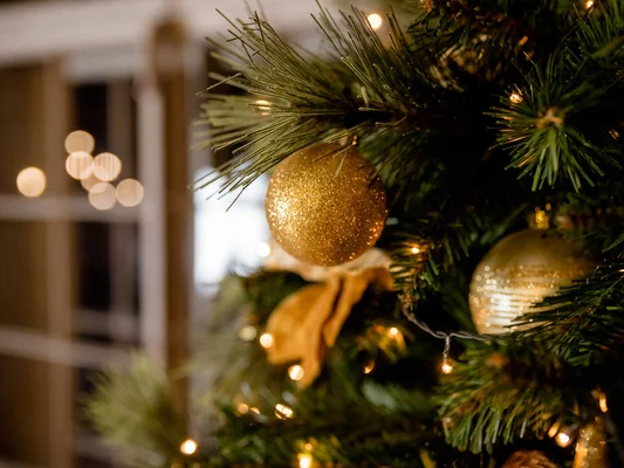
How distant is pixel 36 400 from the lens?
180cm

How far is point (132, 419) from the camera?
667 millimetres

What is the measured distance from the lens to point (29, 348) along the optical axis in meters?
1.77

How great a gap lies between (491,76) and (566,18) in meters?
0.05

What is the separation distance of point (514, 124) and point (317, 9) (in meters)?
0.79

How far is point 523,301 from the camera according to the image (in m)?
0.36

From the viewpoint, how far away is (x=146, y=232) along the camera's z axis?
4.43ft

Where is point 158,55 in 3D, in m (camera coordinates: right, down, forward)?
(-0.30, -0.35, 1.26)

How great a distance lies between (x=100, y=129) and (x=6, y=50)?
0.99 ft

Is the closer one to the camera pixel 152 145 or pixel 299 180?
pixel 299 180

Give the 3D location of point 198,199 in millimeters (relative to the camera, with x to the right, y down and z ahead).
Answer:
(-239, -73, 1356)

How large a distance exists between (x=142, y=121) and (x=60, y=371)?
757 mm

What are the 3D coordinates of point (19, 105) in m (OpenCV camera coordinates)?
(-0.80, -0.35, 1.75)

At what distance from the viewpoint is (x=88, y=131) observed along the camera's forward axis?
65.4 inches

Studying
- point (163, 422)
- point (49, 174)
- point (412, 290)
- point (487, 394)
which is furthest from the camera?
point (49, 174)

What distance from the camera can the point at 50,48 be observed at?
1537 mm

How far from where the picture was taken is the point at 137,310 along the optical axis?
1660 mm

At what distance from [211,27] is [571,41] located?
1.02m

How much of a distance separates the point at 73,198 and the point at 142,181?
34 cm

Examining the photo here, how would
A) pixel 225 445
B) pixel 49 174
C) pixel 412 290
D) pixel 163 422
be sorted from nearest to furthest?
pixel 412 290, pixel 225 445, pixel 163 422, pixel 49 174

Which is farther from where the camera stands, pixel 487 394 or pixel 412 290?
pixel 412 290

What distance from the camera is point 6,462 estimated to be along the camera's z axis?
5.89 feet

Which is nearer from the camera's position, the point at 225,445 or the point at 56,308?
the point at 225,445
